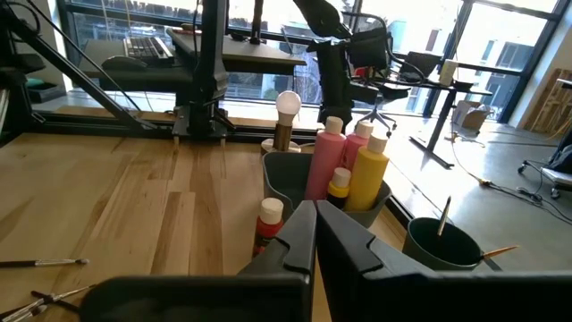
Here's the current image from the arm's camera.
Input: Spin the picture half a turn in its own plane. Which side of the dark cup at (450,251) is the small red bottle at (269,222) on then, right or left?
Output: right
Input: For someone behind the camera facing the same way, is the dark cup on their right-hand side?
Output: yes
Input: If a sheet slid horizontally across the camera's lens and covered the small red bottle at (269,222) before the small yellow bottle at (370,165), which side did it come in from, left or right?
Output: left
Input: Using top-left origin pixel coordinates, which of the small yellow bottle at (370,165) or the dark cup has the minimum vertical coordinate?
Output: the small yellow bottle
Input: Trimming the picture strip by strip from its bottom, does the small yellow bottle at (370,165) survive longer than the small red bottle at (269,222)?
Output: yes
